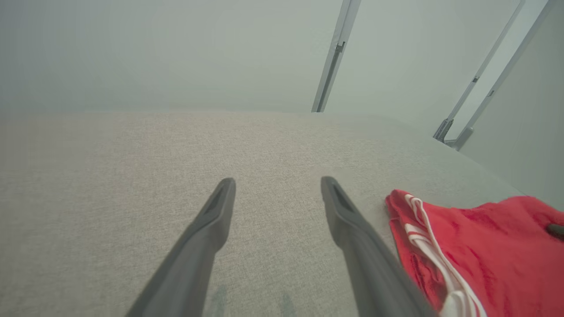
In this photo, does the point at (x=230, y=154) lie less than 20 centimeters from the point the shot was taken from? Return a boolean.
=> False
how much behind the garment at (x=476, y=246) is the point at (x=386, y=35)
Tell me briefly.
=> Approximately 58.1 centimeters.
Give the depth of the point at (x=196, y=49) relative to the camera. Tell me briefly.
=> About 58.2 centimeters from the camera.
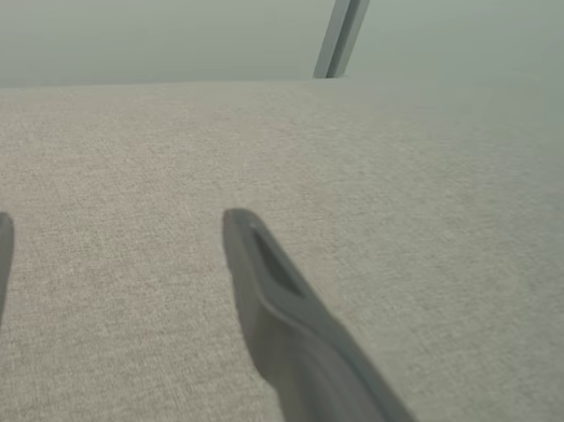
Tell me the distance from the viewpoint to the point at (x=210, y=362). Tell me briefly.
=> Close to 19.6 centimeters.
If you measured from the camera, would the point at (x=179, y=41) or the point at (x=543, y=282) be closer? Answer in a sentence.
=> It looks like the point at (x=543, y=282) is nearer.
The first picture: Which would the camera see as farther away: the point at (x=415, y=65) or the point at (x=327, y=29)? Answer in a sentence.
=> My answer is the point at (x=415, y=65).
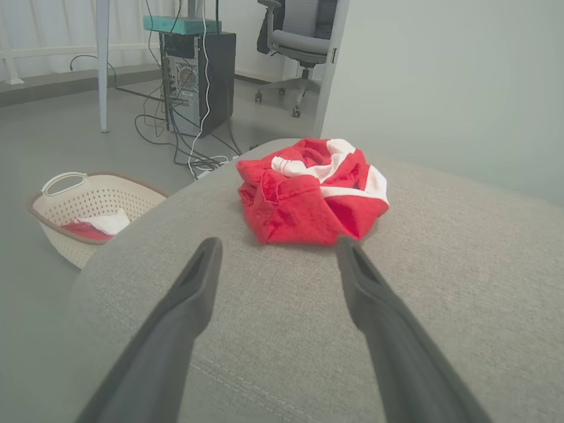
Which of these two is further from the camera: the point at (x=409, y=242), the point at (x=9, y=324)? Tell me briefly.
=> The point at (x=9, y=324).
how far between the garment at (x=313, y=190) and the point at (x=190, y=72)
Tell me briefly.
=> About 128.5 centimeters, straight-line.
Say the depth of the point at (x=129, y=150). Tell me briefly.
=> Maybe 131.5 centimeters.
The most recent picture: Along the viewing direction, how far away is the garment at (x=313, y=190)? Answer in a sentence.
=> It's roughly 26.6 centimeters from the lens.
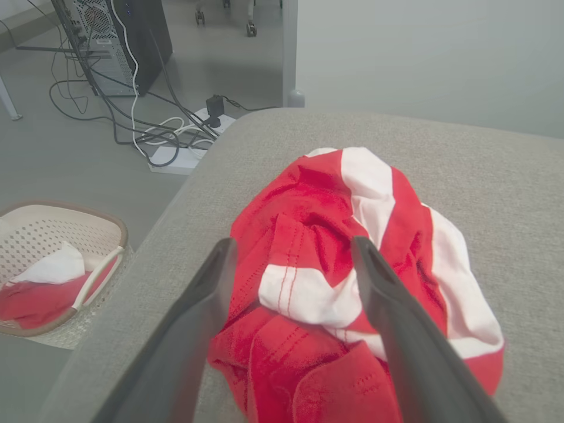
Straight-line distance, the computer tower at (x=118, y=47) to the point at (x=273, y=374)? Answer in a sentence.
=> It comes to 123.9 centimeters.
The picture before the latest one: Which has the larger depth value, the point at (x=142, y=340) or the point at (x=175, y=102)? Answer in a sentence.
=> That would be the point at (x=175, y=102).
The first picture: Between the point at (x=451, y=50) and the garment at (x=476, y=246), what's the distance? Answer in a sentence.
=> They're about 108.9 centimeters apart.
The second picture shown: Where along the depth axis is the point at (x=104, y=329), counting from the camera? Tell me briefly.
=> 19.2 centimeters, roughly.
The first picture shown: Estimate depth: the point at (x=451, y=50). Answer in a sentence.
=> Its depth is about 92.0 centimeters.
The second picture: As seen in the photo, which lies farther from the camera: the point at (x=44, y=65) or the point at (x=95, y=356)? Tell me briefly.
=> Farther: the point at (x=44, y=65)
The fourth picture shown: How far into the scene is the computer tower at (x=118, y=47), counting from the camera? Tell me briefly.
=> Roughly 102.8 centimeters.
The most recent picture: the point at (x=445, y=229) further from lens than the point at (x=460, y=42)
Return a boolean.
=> False
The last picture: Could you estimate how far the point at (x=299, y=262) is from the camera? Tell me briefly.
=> Roughly 15.9 centimeters.
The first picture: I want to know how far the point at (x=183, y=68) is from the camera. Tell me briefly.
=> Somewhere near 59.7 centimeters.
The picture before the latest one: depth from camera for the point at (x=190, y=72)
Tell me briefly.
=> Roughly 131.2 centimeters.
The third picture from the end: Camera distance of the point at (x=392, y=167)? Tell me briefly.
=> Maybe 36.3 centimeters.
